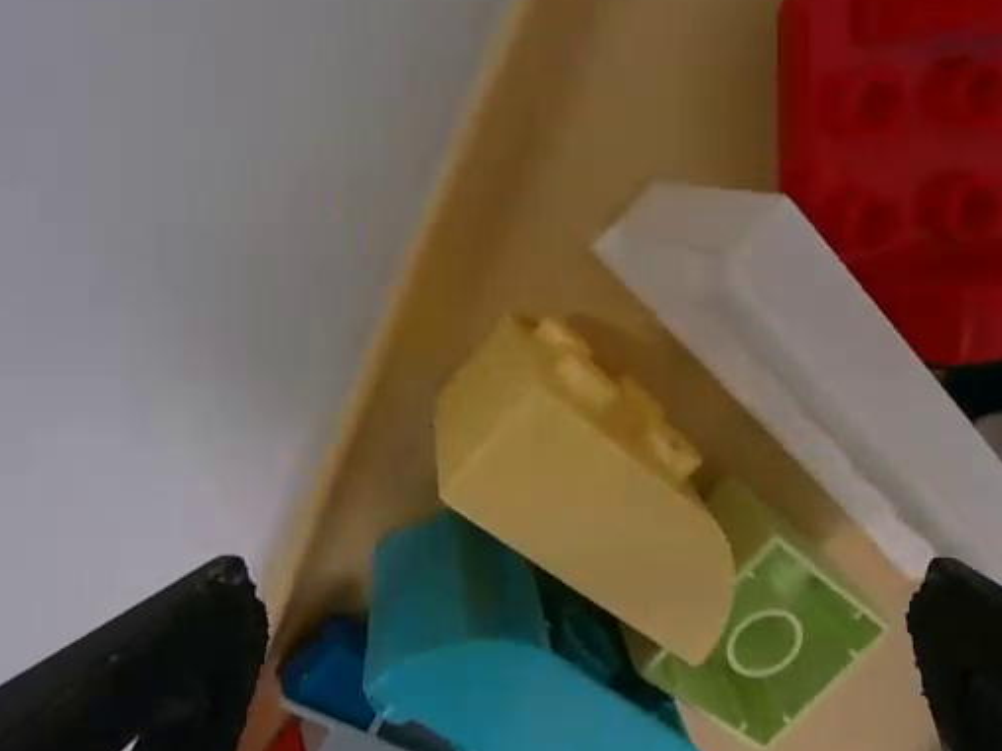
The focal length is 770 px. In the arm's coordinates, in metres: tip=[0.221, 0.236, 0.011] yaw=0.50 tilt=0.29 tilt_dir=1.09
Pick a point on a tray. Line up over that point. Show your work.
Tray: at (683, 64)
Going straight down, the gripper lands at: (566, 562)
Error right in the picture ≈ 0.026 m
Error up in the picture ≈ 0.064 m
Picture right, in the arm's axes = (cos(yaw), sin(yaw)) = (cos(0.50), sin(0.50)) = (0.878, 0.479)
Picture up, in the arm's axes = (-sin(yaw), cos(yaw)) = (-0.479, 0.878)
Move = error right × picture right + error up × picture up = 0.026 × (0.878, 0.479) + 0.064 × (-0.479, 0.878) = (-0.008, 0.069) m
New position = tip + move = (0.221, 0.236) + (-0.008, 0.069) = (0.213, 0.305) m
Length of the move = √((-0.008)² + 0.069²) = 0.069 m
Lined up before the move (within 0.02 m)? 0.069 ≥ 0.02, so no
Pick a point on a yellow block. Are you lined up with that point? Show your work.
Yellow block: at (582, 495)
Going straight down, the gripper lands at: (566, 562)
Error right in the picture ≈ 0.003 m
Error up in the picture ≈ 0.009 m
Picture right, in the arm's axes = (cos(yaw), sin(yaw)) = (cos(0.50), sin(0.50)) = (0.878, 0.479)
Picture up, in the arm's axes = (-sin(yaw), cos(yaw)) = (-0.479, 0.878)
Move = error right × picture right + error up × picture up = 0.003 × (0.878, 0.479) + 0.009 × (-0.479, 0.878) = (-0.002, 0.009) m
New position = tip + move = (0.221, 0.236) + (-0.002, 0.009) = (0.219, 0.245) m
Length of the move = √((-0.002)² + 0.009²) = 0.009 m
Lined up (within 0.02 m)? 0.009 < 0.02, so yes
